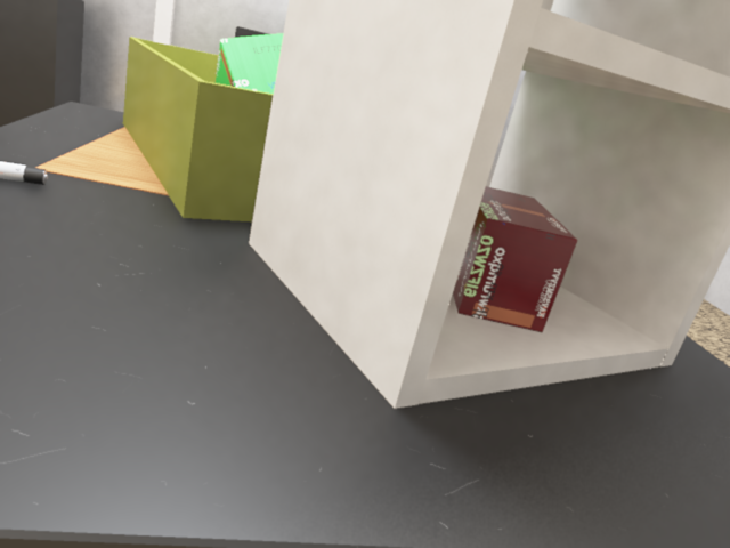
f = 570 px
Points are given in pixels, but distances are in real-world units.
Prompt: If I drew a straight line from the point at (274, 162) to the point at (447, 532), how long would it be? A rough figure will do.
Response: Roughly 309 millimetres.

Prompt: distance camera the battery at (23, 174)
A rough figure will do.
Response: Roughly 503 millimetres.

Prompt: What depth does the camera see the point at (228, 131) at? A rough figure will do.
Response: Roughly 503 millimetres.

